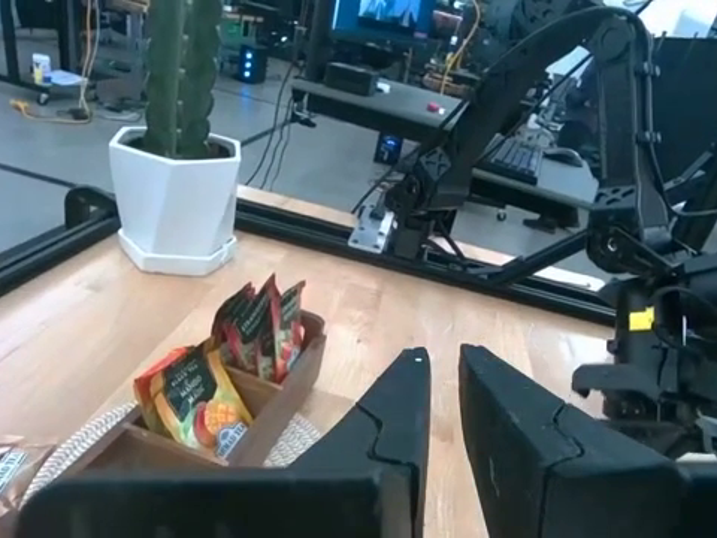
the spot at pixel (64,431) depth (from camera): 356 mm
farther of the spot at pixel (480,431) and the spot at pixel (236,423): the spot at pixel (236,423)
depth at the spot at pixel (2,133): 3205 mm
the spot at pixel (239,275) camera range: 592 mm
